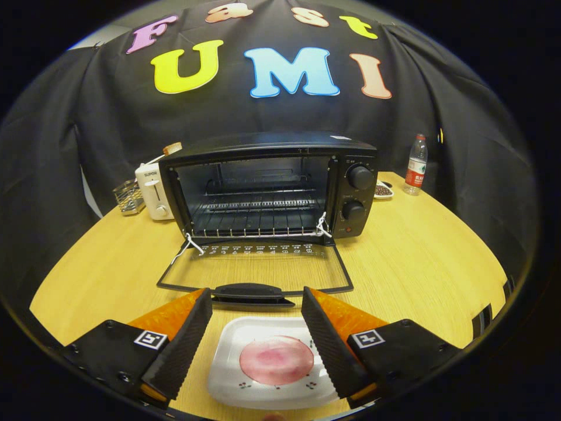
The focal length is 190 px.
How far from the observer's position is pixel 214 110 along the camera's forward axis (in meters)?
0.556

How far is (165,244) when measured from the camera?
11.98 inches

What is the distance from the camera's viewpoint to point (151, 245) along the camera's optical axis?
29.7 centimetres

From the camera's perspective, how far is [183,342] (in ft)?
0.199

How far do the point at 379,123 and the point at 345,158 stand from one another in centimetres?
62.0

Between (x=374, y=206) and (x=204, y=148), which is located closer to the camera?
(x=204, y=148)

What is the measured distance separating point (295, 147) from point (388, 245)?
0.860 ft

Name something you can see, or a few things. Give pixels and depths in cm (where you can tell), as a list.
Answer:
- small wire rack (130, 197)
- black toaster oven (270, 184)
- small dish (383, 190): 48.5 cm
- white pop-up toaster (153, 191): 33.4 cm
- round wooden table (425, 263)
- water bottle (416, 165)

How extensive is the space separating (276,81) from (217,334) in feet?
2.604

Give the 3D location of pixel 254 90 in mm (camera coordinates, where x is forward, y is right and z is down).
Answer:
(538, -78, -494)

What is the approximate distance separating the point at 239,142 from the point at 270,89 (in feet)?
1.530

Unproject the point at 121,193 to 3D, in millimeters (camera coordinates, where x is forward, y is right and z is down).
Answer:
(400, -461, -62)

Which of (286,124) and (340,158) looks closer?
(340,158)

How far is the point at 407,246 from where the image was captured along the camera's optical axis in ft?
0.984

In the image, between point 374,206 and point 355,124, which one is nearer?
point 374,206

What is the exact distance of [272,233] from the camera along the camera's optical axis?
0.276 metres

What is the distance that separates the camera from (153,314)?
0.076 meters

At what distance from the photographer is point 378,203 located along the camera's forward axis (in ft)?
1.511
